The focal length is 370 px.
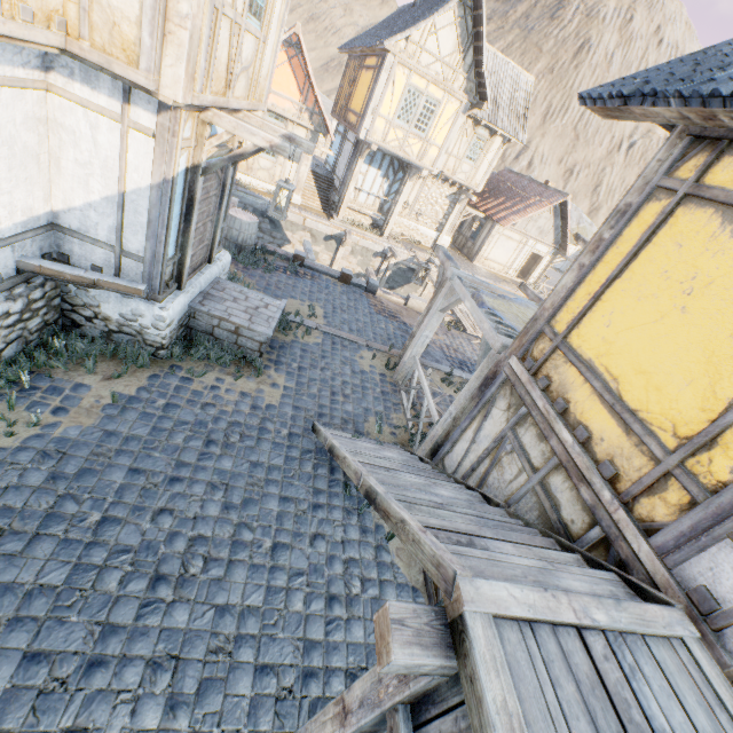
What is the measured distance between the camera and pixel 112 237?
553cm

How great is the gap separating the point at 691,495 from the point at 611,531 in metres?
0.67

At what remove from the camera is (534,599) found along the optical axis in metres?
2.01

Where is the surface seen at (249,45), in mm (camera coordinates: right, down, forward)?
(-1760, -4818, 5496)

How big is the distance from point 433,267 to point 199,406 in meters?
15.4

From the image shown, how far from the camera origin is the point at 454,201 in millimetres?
22219

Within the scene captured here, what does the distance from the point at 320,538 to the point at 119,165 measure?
19.0 ft

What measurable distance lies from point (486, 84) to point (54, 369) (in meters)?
17.6

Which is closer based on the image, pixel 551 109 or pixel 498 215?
pixel 498 215

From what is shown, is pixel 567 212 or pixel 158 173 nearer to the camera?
pixel 158 173

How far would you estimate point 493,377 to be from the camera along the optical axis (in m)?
5.16

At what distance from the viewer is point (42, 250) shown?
543 cm

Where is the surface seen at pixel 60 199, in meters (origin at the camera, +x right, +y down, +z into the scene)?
(-4.38, -2.38, 5.24)

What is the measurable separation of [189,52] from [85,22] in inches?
38.2

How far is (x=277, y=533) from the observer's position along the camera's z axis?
493 cm

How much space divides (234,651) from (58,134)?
6620mm

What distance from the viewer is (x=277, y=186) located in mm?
5754

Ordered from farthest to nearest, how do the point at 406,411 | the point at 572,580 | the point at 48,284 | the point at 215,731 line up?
1. the point at 406,411
2. the point at 48,284
3. the point at 215,731
4. the point at 572,580

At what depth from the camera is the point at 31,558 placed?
146 inches

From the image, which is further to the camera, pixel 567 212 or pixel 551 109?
pixel 551 109

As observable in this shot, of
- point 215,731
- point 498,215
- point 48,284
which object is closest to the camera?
point 215,731

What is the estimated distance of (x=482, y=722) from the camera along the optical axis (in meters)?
1.53

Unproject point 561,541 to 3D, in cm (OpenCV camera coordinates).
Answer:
(176, 157, 330)
